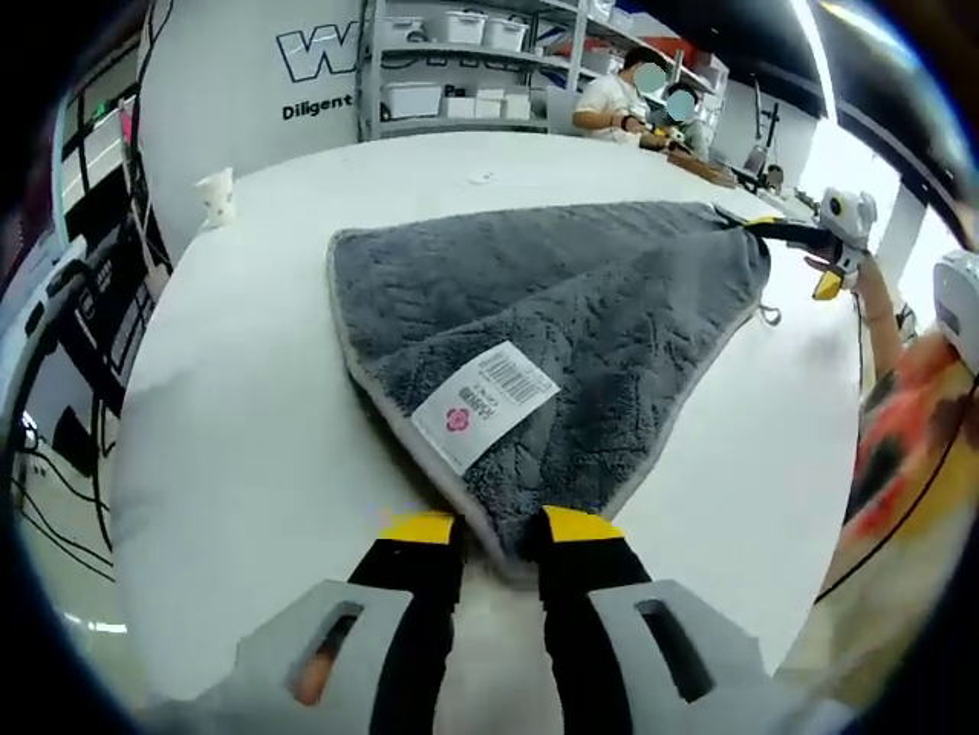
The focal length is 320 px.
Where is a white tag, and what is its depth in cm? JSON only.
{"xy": [494, 391], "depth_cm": 12.2}
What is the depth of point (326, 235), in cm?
29.3
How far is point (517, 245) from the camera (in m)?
0.277
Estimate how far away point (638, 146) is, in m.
1.292
